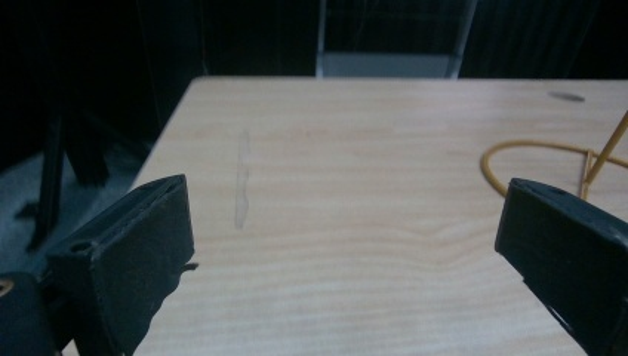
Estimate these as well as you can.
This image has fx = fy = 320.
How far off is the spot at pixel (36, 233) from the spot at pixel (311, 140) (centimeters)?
106 cm
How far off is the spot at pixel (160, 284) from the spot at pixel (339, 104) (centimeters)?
36 cm
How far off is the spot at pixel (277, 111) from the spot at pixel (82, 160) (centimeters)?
110 cm
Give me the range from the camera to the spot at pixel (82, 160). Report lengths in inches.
45 in
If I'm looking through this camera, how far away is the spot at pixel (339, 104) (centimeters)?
41 cm
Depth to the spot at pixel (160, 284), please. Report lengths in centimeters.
7 cm
